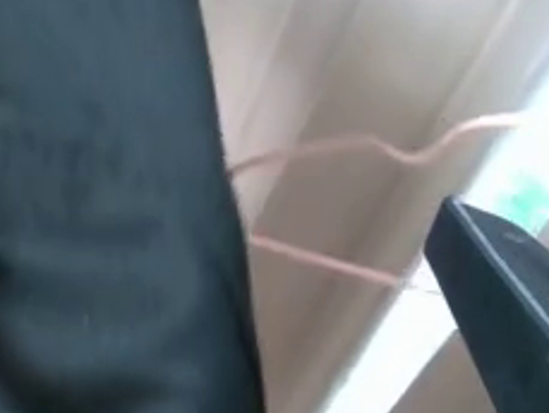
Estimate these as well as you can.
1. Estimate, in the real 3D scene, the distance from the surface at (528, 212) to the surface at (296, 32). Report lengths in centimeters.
45.6 centimeters
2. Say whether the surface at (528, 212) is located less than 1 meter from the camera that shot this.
yes
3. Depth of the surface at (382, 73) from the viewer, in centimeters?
90.1 centimeters
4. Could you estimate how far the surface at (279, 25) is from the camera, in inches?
43.5 inches
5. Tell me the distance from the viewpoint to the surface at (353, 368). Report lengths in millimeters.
927 millimeters
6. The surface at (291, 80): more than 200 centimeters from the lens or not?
no
